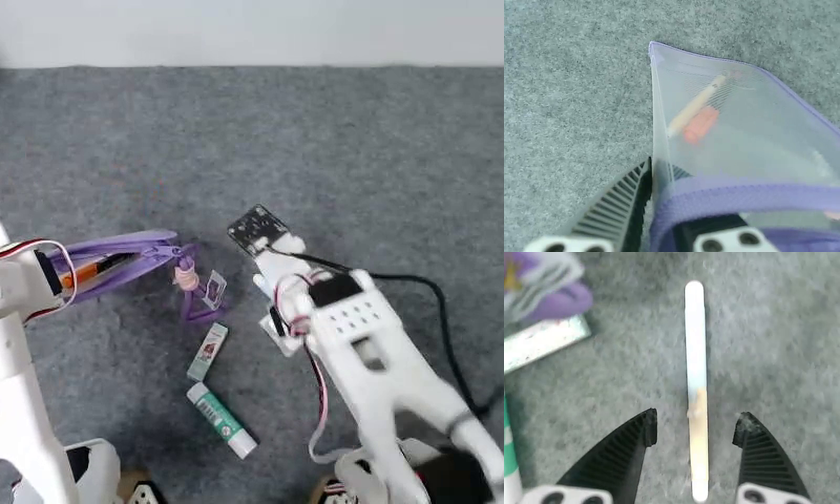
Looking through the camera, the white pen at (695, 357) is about 148 millimeters away.
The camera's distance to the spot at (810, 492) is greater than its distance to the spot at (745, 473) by 90 millimeters.
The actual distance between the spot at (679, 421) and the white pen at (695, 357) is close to 45 millimeters.
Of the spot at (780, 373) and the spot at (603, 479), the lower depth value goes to the spot at (603, 479).
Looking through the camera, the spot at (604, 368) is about 151 millimeters away.
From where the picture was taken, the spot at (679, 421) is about 160 millimeters away.
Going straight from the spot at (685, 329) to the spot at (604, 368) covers 57 millimeters.
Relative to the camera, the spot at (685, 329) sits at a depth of 151 millimeters.
